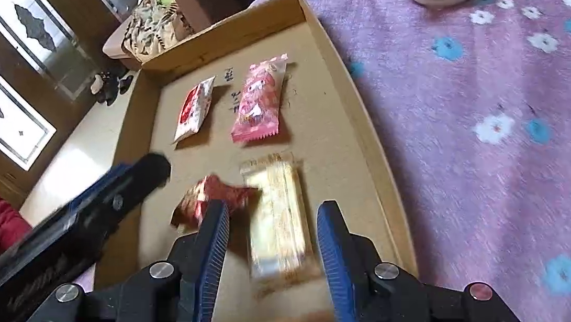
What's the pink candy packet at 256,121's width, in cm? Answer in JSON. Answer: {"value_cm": 3.1}
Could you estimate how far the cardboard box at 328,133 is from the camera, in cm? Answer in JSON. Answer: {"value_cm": 22.9}
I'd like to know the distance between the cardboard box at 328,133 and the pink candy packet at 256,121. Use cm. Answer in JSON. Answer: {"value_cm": 5.5}
